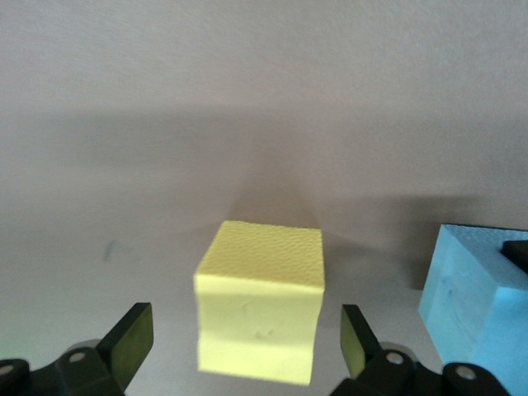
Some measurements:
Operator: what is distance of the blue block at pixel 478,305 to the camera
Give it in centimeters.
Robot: Depth: 13.3 cm.
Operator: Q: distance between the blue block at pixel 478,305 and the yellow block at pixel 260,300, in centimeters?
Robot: Around 9.3 cm, point to point.
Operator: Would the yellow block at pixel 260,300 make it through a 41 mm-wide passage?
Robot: Nope
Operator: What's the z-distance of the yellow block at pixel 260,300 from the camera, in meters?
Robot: The depth is 0.147 m.
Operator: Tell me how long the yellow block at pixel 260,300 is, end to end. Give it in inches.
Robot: I'd put the yellow block at pixel 260,300 at 3.3 in.
